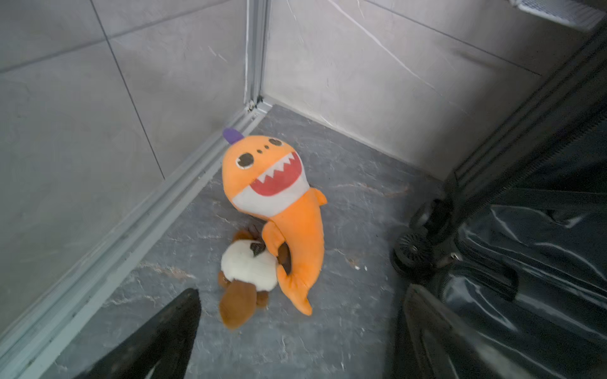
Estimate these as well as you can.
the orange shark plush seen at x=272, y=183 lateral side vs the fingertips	Left.
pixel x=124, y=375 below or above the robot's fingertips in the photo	Below.
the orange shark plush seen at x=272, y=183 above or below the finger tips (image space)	Above.
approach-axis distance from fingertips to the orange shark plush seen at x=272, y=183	17.7 cm.
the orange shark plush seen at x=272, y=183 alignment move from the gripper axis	3.8 cm left / 3.4 cm down.
